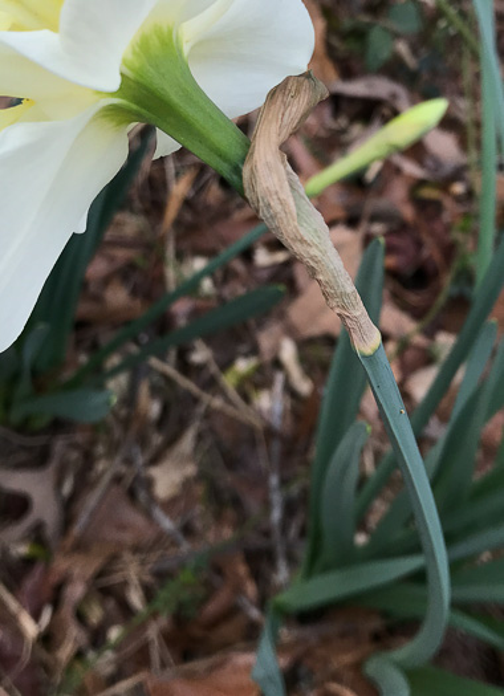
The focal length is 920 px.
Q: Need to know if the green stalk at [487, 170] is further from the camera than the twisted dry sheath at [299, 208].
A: yes
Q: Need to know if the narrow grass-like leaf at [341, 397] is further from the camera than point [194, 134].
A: yes
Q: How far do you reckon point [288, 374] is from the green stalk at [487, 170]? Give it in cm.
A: 17.5 centimetres or so.
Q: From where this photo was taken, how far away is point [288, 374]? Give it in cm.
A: The camera is 46.6 centimetres from point [288, 374].
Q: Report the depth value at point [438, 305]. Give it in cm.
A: Its depth is about 47.6 centimetres.
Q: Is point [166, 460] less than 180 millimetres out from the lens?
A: no
